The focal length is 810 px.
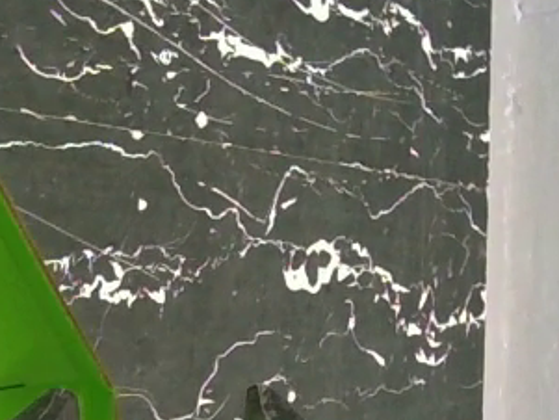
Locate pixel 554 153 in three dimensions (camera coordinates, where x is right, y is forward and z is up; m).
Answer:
(0.172, 0.536, 0.034)

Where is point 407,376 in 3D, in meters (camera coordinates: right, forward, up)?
(0.071, 0.456, -0.094)

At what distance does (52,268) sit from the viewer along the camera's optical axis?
279mm

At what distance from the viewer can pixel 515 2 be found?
1.830ft

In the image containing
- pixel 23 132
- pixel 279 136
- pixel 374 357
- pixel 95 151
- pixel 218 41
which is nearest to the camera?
pixel 23 132

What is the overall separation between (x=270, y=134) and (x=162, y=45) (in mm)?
71

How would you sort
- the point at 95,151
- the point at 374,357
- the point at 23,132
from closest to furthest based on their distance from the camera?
the point at 23,132 → the point at 95,151 → the point at 374,357

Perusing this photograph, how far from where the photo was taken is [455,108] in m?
0.503

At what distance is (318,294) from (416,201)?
10.1cm

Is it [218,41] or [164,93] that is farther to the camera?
[218,41]

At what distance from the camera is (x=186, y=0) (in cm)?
33.6

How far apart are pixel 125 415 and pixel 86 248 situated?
6.7cm

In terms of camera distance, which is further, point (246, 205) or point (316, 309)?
point (316, 309)

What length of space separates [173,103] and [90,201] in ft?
0.193

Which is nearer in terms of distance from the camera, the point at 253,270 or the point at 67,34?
the point at 67,34

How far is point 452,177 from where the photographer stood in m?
0.499

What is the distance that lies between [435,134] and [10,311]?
34.1cm

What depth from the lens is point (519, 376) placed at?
1.752ft

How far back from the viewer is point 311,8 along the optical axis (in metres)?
0.398

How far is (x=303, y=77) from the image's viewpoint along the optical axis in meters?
0.393

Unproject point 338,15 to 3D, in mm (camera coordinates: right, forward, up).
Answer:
(28, 415, 94)

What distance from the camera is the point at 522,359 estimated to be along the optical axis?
1.752 feet

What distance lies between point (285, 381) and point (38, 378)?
0.633ft
